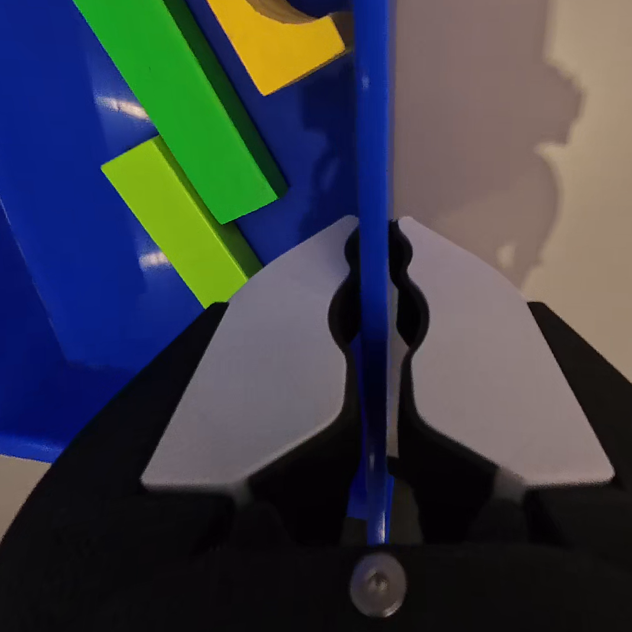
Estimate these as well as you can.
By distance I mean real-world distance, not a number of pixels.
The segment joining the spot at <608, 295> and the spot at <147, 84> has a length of 189 millimeters.
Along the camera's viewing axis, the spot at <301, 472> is 73 millimeters out.
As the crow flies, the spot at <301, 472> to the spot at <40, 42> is 194 millimeters.
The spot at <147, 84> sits 162 millimeters from the camera.
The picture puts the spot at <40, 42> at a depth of 183 millimeters.
